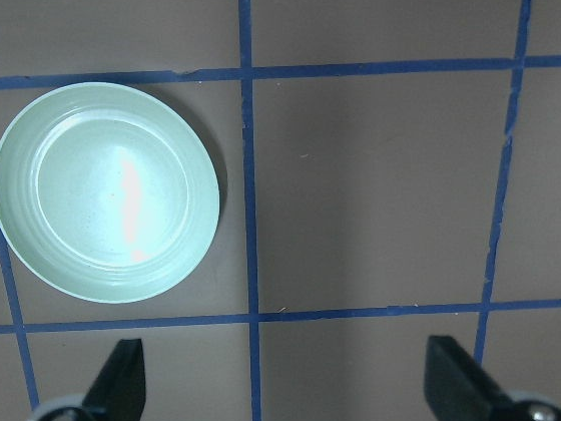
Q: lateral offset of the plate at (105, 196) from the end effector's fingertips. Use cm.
Probably 15.2 centimetres to the left.

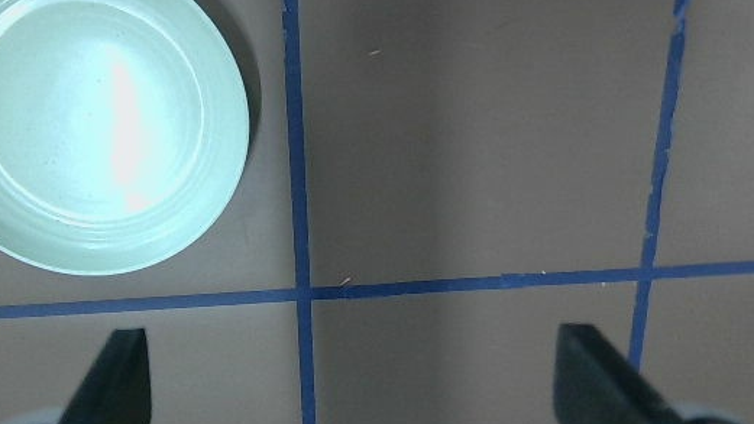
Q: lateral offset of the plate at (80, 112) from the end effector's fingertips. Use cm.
Probably 15.5 centimetres to the left.

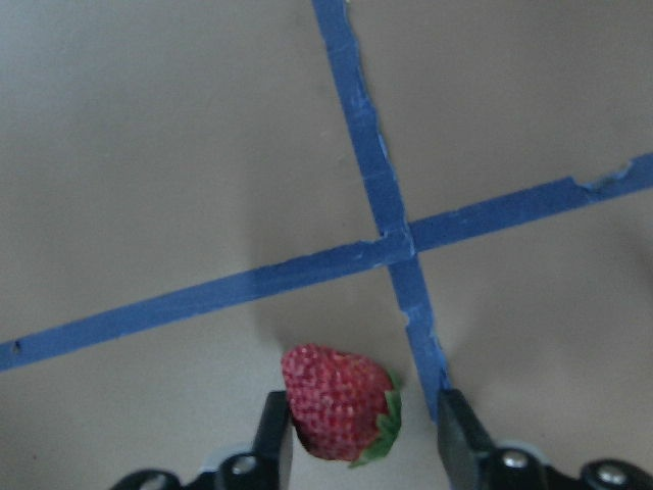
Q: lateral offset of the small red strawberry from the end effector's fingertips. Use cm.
Probably 0.8 centimetres to the left.

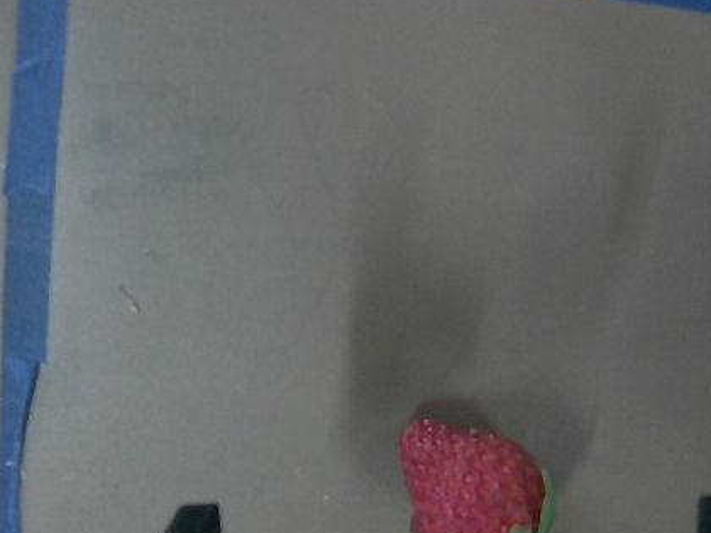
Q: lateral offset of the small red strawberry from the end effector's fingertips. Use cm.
Probably 0.5 centimetres to the right.

